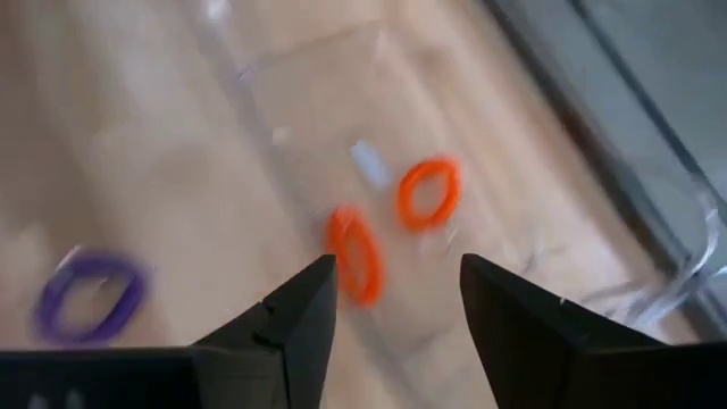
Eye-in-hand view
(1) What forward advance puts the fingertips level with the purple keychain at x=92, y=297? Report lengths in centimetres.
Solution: Approx. 8.1 cm
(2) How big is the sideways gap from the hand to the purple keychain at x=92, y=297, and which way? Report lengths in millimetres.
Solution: Left by 168 mm
